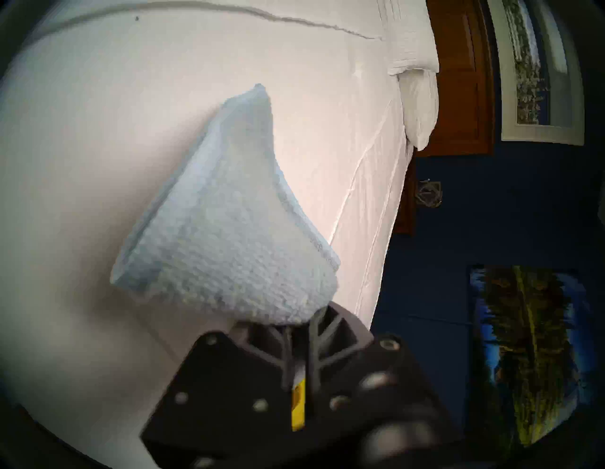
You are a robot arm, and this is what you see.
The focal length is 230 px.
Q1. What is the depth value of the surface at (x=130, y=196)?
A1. 0.087 metres.

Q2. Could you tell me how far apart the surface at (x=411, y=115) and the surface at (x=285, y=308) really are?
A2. roughly 1.265 metres

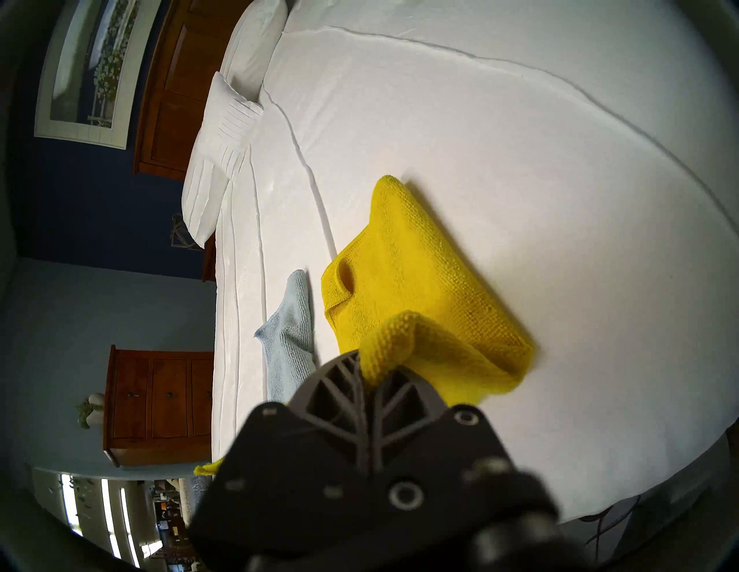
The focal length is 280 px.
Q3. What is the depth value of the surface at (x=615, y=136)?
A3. 0.105 metres.

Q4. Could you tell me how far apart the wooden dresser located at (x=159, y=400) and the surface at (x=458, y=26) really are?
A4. roughly 2.016 metres

